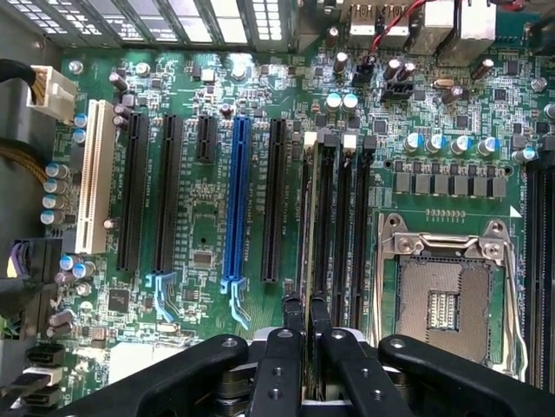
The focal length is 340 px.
Between the motherboard at (199, 230) and the open processor socket at (441, 300), the distance is 142 mm.
The estimated depth of the motherboard at (199, 230) from the camera is 199 mm.
Checking the open processor socket at (441, 300) against the spot at pixel (430, 378), the farther from the camera turns out to be the open processor socket at (441, 300).
Relative to the camera, the ram at (304, 225) sits at a depth of 194 mm.
The Euclidean distance from the spot at pixel (194, 22) to the ram at (304, 225) measures 124 mm.
The distance from the camera to the spot at pixel (38, 279) is 185 mm.
